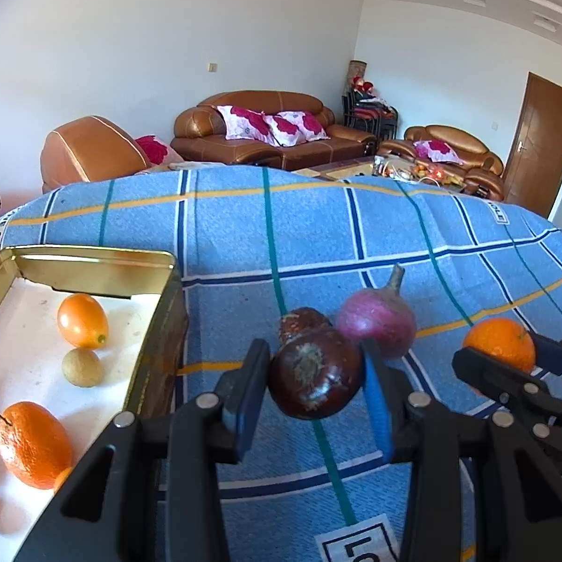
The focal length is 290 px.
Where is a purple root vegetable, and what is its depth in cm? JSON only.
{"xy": [380, 314], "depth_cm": 16.8}
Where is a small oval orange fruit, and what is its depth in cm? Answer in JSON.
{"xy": [504, 339], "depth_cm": 11.8}
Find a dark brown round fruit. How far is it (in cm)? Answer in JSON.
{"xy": [299, 321], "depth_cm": 17.1}
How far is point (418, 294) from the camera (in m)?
0.24
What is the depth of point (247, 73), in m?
2.33
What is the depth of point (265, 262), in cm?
23.3
